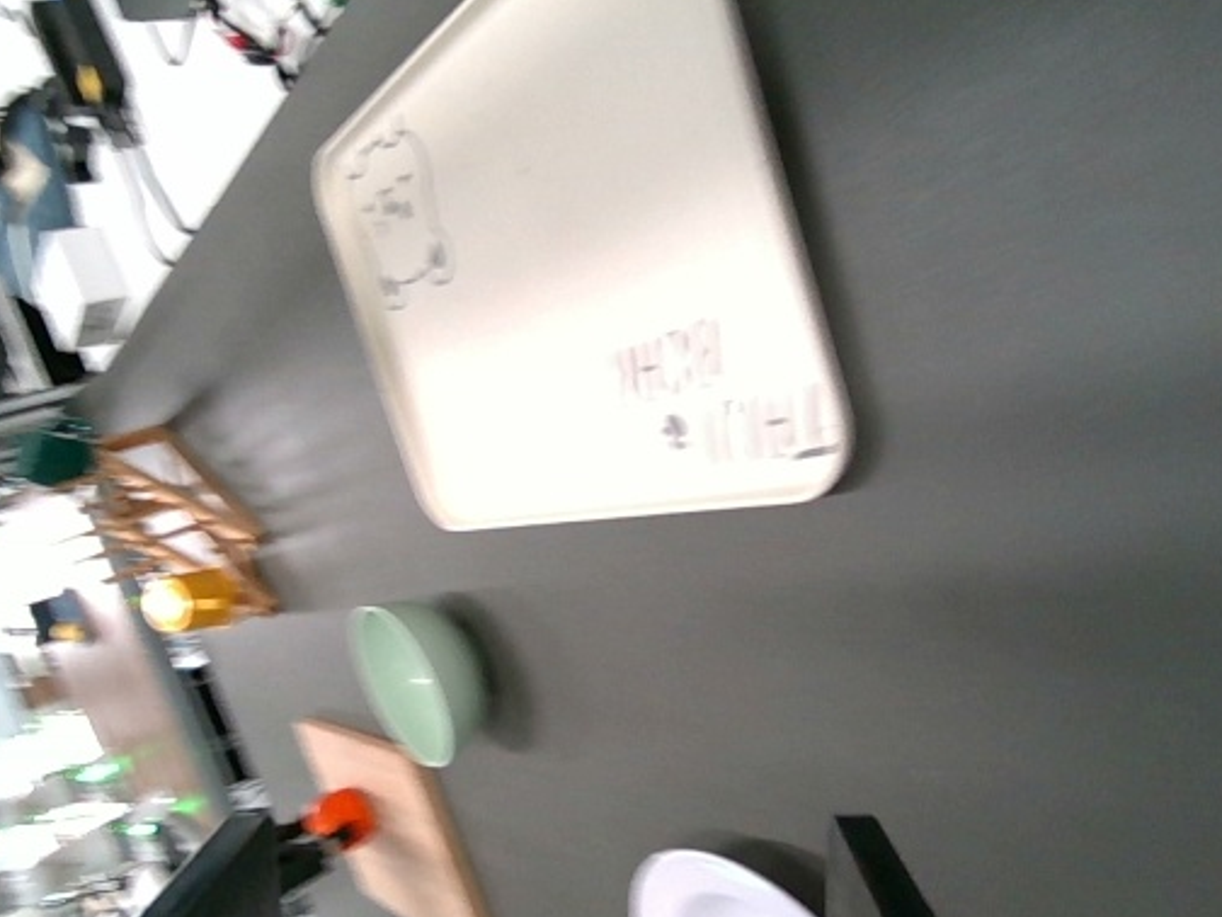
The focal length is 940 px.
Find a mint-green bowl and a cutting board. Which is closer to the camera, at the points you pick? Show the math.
Mint-green bowl: pixel (413, 658), depth ≈ 73.6 cm
Cutting board: pixel (408, 869), depth ≈ 101.2 cm
Depths: 73.6 < 101.2
Answer: mint-green bowl
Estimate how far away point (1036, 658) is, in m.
0.35
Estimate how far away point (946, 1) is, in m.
0.29
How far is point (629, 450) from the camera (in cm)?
48.4
